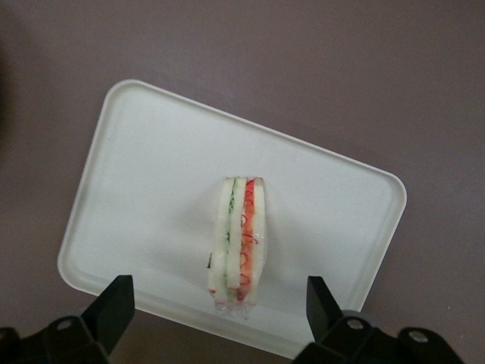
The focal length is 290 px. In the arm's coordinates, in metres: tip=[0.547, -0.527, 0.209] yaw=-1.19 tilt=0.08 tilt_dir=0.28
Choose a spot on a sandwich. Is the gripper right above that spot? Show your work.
Sandwich: at (239, 240)
Going straight down, the gripper lands at: (231, 219)
Offset right in the picture ~ 0.008 m
Offset up in the picture ~ -0.020 m
Picture right, in the arm's axes = (cos(yaw), sin(yaw)) = (cos(-1.19), sin(-1.19)) = (0.372, -0.928)
Picture up, in the arm's axes = (-sin(yaw), cos(yaw)) = (0.928, 0.372)
Move = offset right * picture right + offset up * picture up = 0.008 * (0.372, -0.928) + (-0.020) * (0.928, 0.372) = (-0.016, -0.015) m
Target = tip + move = (0.547, -0.527) + (-0.016, -0.015) = (0.531, -0.542) m
Length of the move = sqrt((-0.016)**2 + (-0.015)**2) = 0.022 m
Lined up (within 0.02 m)? 0.022 >= 0.02, so no
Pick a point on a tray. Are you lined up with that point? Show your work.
Tray: at (151, 190)
Going straight down, the gripper lands at: (231, 219)
Offset right in the picture ~ -0.099 m
Offset up in the picture ~ 0.030 m
Picture right, in the arm's axes = (cos(yaw), sin(yaw)) = (cos(-1.19), sin(-1.19)) = (0.372, -0.928)
Picture up, in the arm's axes = (-sin(yaw), cos(yaw)) = (0.928, 0.372)
Move = offset right * picture right + offset up * picture up = -0.099 * (0.372, -0.928) + 0.030 * (0.928, 0.372) = (-0.009, 0.103) m
Target = tip + move = (0.547, -0.527) + (-0.009, 0.103) = (0.538, -0.424) m
Length of the move = sqrt((-0.009)**2 + 0.103**2) = 0.103 m
Lined up (within 0.02 m)? 0.103 >= 0.02, so no
